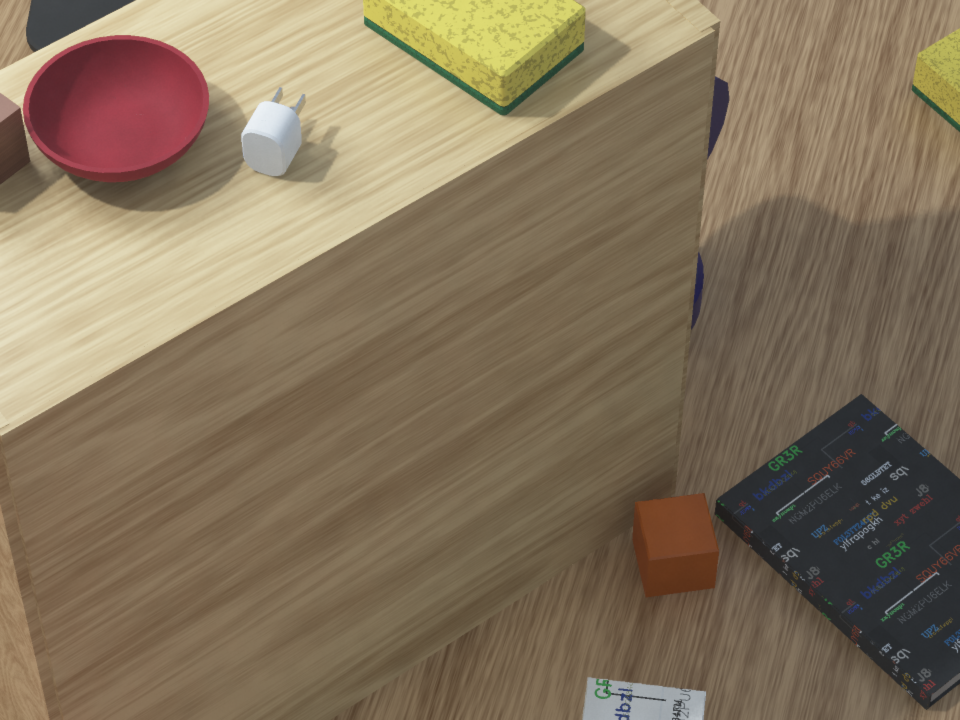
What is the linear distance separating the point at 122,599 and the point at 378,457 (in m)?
0.167

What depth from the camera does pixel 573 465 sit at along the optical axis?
1.762m

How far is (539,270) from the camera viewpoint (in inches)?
62.37

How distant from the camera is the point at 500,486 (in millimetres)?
1721

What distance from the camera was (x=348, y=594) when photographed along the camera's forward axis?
5.551 ft

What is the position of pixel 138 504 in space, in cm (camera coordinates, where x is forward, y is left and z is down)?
(148.8, 17.5, 7.4)

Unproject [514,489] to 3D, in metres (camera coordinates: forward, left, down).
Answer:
(1.735, -0.021, 0.077)

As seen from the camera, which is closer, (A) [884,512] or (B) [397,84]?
(B) [397,84]

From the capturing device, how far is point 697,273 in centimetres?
195.3

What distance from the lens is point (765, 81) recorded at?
2107 mm

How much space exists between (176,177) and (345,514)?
250 millimetres

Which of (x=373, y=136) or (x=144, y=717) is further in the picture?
(x=144, y=717)

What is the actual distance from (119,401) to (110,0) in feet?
2.578

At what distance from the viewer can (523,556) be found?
1801 mm

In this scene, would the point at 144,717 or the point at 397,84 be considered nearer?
the point at 397,84

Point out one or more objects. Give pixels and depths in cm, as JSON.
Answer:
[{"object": "bowl", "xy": [116, 107], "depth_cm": 149.5}, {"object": "plug", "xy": [272, 136], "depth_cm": 144.7}]

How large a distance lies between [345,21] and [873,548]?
20.95 inches

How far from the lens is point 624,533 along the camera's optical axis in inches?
73.53
